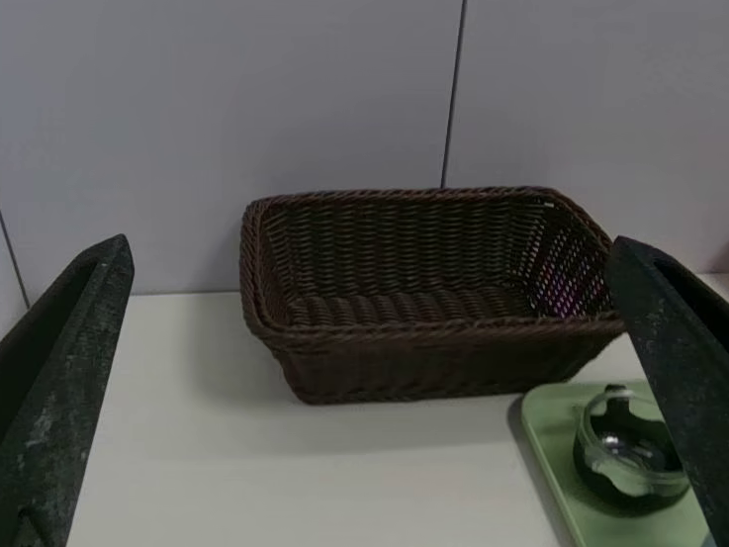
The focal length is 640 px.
(1) How far away does the surface at (438,506) sit from the point where this was shot (centimetres)? Just the number.
Solution: 43.5
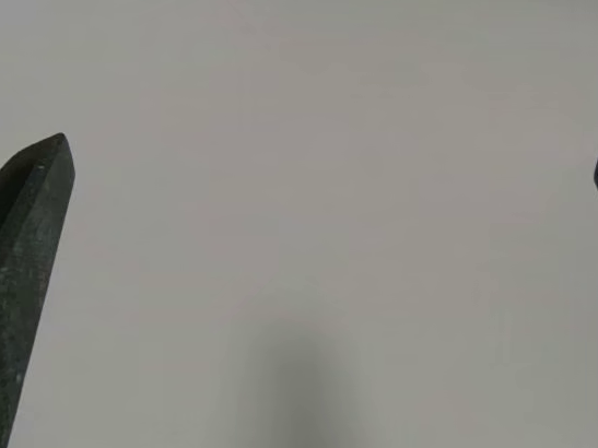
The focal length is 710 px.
(2) How far away does the surface at (103,337) sit from the point where this was shot (centimetres)? Just the number.
Solution: 21.2
